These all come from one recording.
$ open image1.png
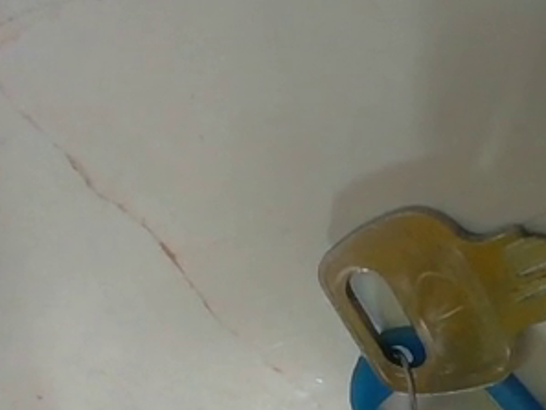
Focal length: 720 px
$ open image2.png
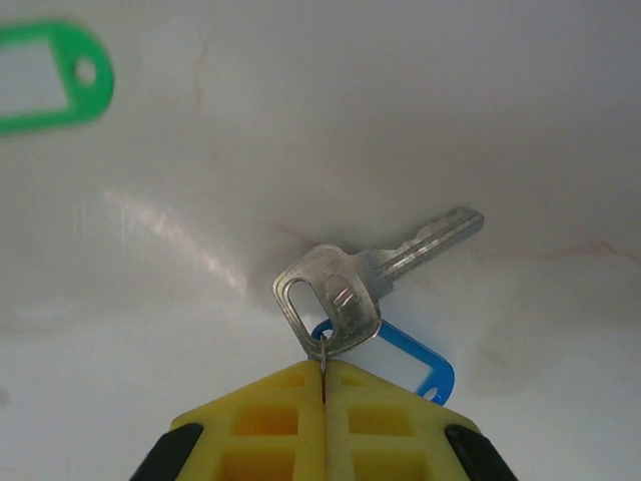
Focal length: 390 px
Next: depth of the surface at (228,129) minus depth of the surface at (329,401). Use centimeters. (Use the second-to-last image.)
-2.1 centimetres
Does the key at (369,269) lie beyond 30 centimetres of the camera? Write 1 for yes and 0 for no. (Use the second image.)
0
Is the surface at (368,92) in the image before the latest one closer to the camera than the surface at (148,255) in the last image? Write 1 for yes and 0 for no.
1
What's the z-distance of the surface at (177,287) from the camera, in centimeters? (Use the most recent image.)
11.0 centimetres
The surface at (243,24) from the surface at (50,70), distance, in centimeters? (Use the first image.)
2.8 centimetres
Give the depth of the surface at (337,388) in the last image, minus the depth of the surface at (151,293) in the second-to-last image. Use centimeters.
-3.2 centimetres
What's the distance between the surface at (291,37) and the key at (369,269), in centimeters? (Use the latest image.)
5.7 centimetres
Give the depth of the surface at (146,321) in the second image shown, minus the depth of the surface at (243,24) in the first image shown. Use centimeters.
3.6 centimetres
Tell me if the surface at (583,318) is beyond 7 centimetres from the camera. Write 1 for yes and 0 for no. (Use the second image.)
1
